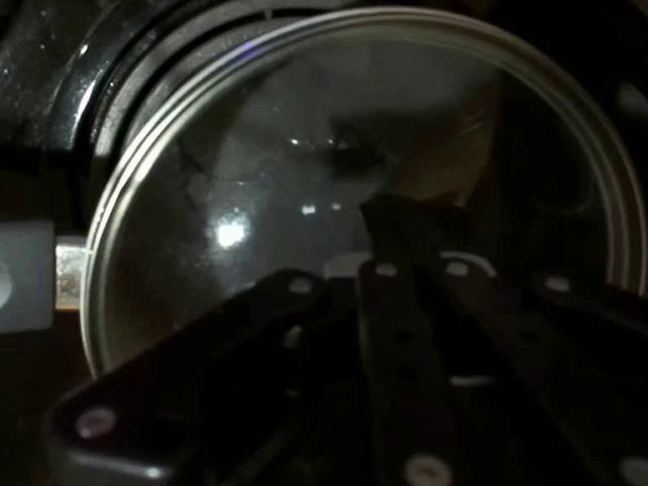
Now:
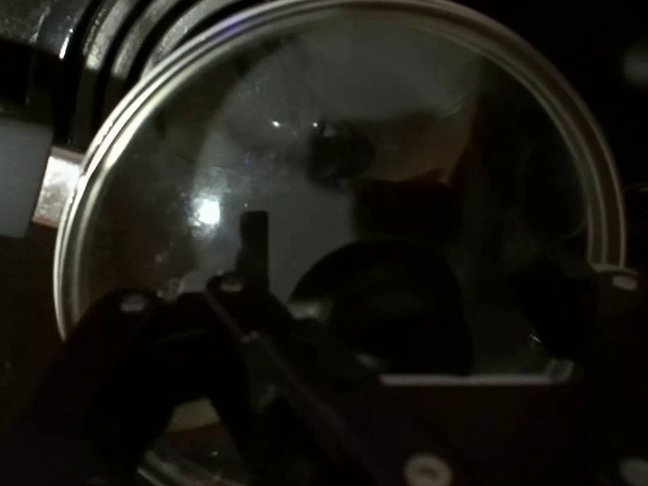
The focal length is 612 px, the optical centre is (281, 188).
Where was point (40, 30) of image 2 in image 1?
[54, 102]
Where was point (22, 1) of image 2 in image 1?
[35, 74]
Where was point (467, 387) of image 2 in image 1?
on the gripper
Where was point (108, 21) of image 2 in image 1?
[119, 94]
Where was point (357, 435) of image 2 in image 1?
on the gripper
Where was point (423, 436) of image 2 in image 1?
on the gripper
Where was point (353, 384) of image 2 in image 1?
on the gripper
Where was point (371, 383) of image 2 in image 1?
on the gripper
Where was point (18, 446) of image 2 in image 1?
on the gripper
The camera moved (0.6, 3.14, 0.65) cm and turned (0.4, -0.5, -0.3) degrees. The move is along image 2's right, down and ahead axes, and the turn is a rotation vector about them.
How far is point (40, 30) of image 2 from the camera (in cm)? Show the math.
In image 1: (54, 102)
Lens distortion: small
Corrected for the turn = (54, 102) rotated by (-0.4, 0.5, 0.3) degrees = (61, 105)
Disparity in y = 105 − 30 = 75 px
Pixels from centre = 105 − 188 = -83 px
Depth = (focal length × move down − pixels from centre × move ahead) ÷ disparity = (612 × 3.14 − (-83) × 0.65) ÷ 75 = (1921.68 − (-53.95)) ÷ 75 = 1975.63 ÷ 75 = 26.3 cm
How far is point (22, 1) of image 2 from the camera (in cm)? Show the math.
In image 1: (35, 74)
Lens distortion: small
Corrected for the turn = (35, 74) rotated by (-0.4, 0.5, 0.3) degrees = (42, 78)
Disparity in y = 78 − 1 = 77 px
Pixels from centre = 78 − 188 = -110 px
Depth = (focal length × move down − pixels from centre × move ahead) ÷ disparity = (612 × 3.14 − (-110) × 0.65) ÷ 77 = (1921.68 − (-71.5)) ÷ 77 = 1993.18 ÷ 77 = 25.9 cm
